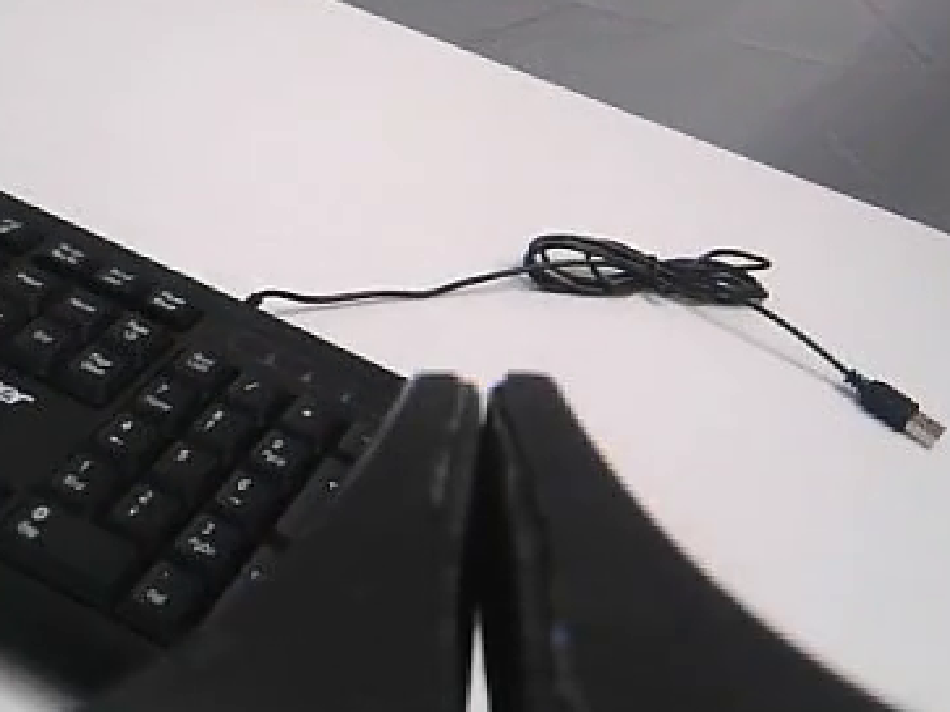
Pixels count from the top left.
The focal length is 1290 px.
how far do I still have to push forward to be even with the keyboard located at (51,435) Approx. 0.210 meters.
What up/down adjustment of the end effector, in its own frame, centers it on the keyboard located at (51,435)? Down 0.119 meters.
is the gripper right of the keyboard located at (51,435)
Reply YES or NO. YES.
